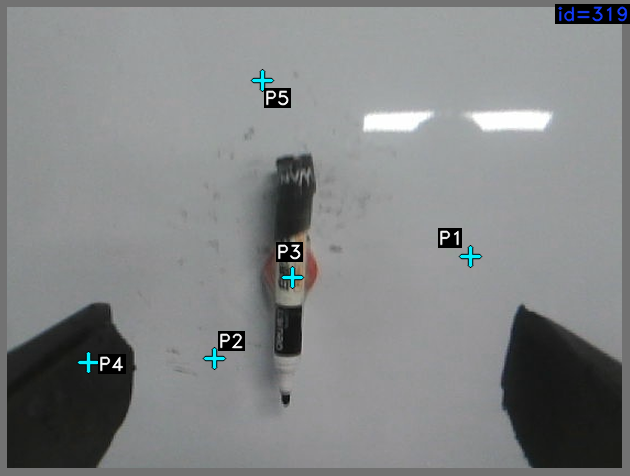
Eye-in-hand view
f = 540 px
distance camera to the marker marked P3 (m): 0.285
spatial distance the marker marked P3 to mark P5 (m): 0.108
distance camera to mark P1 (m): 0.310
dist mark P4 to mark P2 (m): 0.240
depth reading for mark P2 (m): 0.326
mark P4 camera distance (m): 0.092
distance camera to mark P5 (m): 0.292
